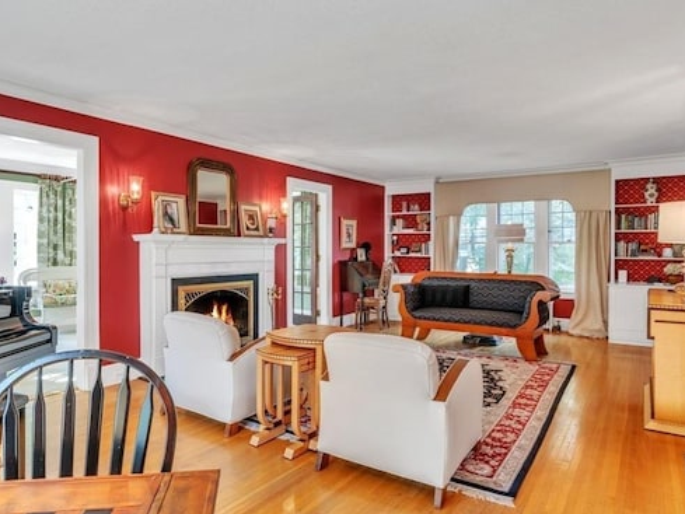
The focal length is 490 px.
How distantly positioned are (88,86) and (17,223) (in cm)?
430

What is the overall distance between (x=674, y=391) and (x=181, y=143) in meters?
4.57

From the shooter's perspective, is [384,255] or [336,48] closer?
[336,48]

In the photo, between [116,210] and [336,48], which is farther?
[116,210]

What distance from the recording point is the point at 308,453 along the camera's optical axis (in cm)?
290

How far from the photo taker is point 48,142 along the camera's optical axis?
12.0ft

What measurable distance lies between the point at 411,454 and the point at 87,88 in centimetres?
332

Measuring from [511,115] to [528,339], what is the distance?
7.91ft

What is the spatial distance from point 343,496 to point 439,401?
0.68m

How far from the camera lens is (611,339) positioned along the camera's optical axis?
6448mm

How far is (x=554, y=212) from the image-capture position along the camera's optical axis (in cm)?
740

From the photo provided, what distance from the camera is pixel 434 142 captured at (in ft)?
17.7

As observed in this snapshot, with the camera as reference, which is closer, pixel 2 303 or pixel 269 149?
pixel 2 303

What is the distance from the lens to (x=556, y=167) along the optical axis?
701cm

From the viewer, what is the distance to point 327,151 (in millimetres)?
5890

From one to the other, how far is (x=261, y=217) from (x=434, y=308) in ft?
8.14

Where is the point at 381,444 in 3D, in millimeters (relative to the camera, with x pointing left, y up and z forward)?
(-195, -952, 2484)

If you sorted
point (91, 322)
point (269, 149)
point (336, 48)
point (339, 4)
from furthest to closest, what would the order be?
point (269, 149)
point (91, 322)
point (336, 48)
point (339, 4)

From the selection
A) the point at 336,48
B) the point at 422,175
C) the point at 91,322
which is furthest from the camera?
the point at 422,175

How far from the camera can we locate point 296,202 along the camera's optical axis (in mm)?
7328

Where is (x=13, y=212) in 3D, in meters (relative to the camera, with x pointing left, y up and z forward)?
(4.62, 0.63, 6.53)

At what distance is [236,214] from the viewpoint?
5454 millimetres

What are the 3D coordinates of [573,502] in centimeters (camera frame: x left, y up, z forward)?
(-111, -119, 243)
